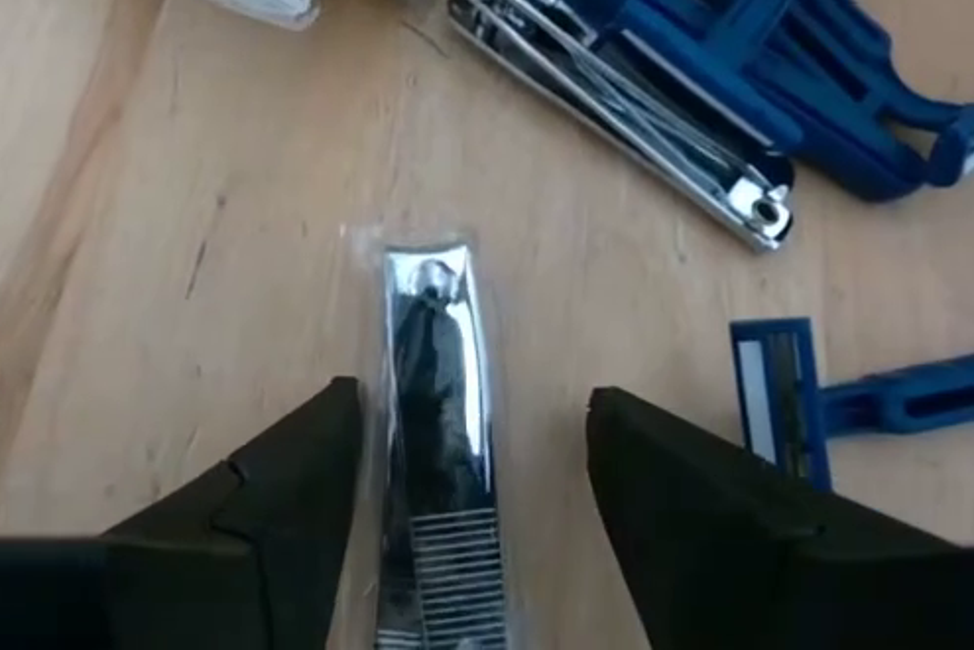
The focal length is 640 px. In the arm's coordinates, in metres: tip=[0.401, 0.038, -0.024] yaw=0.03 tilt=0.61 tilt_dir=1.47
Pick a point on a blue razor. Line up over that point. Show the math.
Blue razor: at (939, 394)
Going straight down, the gripper lands at: (468, 405)
Gap right in the picture ~ 0.073 m
Gap up in the picture ~ 0.001 m
Picture right, in the arm's axes = (cos(yaw), sin(yaw)) = (cos(0.03), sin(0.03)) = (1.000, 0.030)
Picture up, in the arm's axes = (-sin(yaw), cos(yaw)) = (-0.030, 1.000)
Move = gap right * picture right + gap up * picture up = 0.073 * (1.000, 0.030) + 0.001 * (-0.030, 1.000) = (0.073, 0.003) m
Goal = tip + move = (0.401, 0.038) + (0.073, 0.003) = (0.474, 0.041) m
Length of the move = sqrt(0.073**2 + 0.003**2) = 0.073 m
Lined up to begin with (within 0.02 m)? 0.073 >= 0.02, so no
